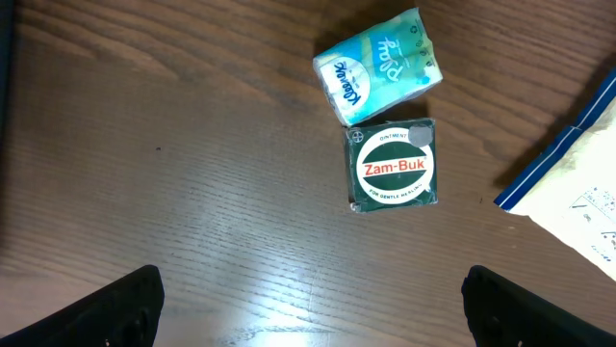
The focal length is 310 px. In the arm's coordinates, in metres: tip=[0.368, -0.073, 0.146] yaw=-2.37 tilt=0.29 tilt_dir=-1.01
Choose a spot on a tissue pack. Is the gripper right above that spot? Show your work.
Tissue pack: at (379, 66)
Spot straight below the gripper: (296, 182)
Gap right in the image ≈ 0.053 m
Gap up in the image ≈ 0.084 m
Image right, in the arm's axes = (cos(yaw), sin(yaw)) = (cos(-2.37), sin(-2.37)) = (-0.717, -0.697)
Image up, in the arm's axes = (-sin(yaw), cos(yaw)) = (0.697, -0.717)
Move = gap right * image right + gap up * image up = 0.053 * (-0.717, -0.697) + 0.084 * (0.697, -0.717) = (0.021, -0.097) m
New position = tip + move = (0.368, -0.073) + (0.021, -0.097) = (0.389, -0.170) m
Length of the move = sqrt(0.021^2 + (-0.097)^2) = 0.099 m
Lined up (within 0.02 m)? 0.099 >= 0.02, so no
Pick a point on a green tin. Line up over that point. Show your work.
Green tin: at (394, 166)
Spot straight below the gripper: (296, 182)
Gap right in the image ≈ 0.070 m
Gap up in the image ≈ 0.017 m
Image right, in the arm's axes = (cos(yaw), sin(yaw)) = (cos(-2.37), sin(-2.37)) = (-0.717, -0.697)
Image up, in the arm's axes = (-sin(yaw), cos(yaw)) = (0.697, -0.717)
Move = gap right * image right + gap up * image up = 0.070 * (-0.717, -0.697) + 0.017 * (0.697, -0.717) = (-0.038, -0.061) m
New position = tip + move = (0.368, -0.073) + (-0.038, -0.061) = (0.330, -0.134) m
Length of the move = sqrt((-0.038)^2 + (-0.061)^2) = 0.072 m
Lined up to begin with (within 0.02 m)? 0.072 >= 0.02, so no
